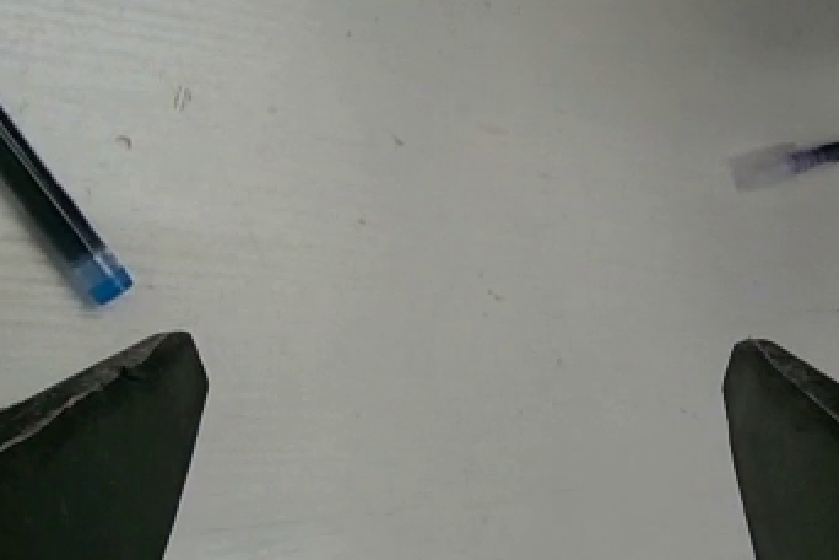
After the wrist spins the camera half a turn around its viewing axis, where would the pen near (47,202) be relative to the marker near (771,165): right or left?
Right.

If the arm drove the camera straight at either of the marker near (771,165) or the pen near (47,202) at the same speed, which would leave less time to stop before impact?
The pen.

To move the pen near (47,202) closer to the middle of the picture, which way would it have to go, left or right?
Right.

